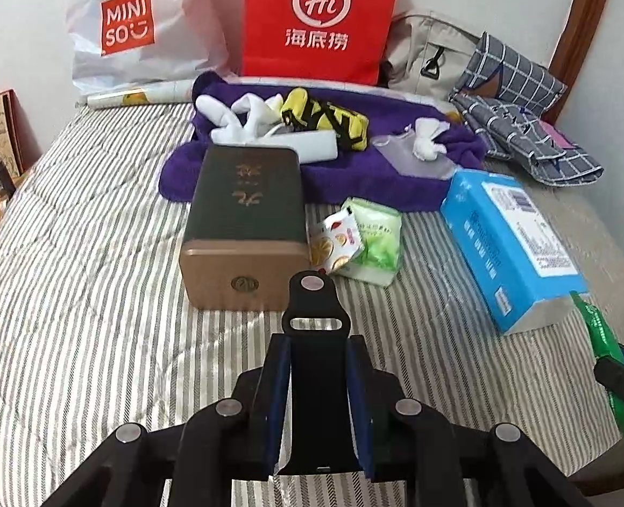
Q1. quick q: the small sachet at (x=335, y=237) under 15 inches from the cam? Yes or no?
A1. Yes

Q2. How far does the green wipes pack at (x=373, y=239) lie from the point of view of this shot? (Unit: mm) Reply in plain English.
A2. Relative to the camera, the green wipes pack at (x=373, y=239) sits at a depth of 269 millimetres.

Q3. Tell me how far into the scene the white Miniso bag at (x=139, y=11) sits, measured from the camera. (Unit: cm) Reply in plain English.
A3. Along the camera's viewing axis, the white Miniso bag at (x=139, y=11) is 31.3 centimetres out.

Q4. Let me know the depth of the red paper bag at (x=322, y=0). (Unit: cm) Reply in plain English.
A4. The distance between the lens and the red paper bag at (x=322, y=0) is 38.5 centimetres.

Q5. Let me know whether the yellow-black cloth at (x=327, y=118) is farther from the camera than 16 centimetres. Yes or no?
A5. Yes

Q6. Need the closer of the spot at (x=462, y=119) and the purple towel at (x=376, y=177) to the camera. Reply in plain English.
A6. Between the purple towel at (x=376, y=177) and the spot at (x=462, y=119), the nearer to the camera turns out to be the purple towel at (x=376, y=177).

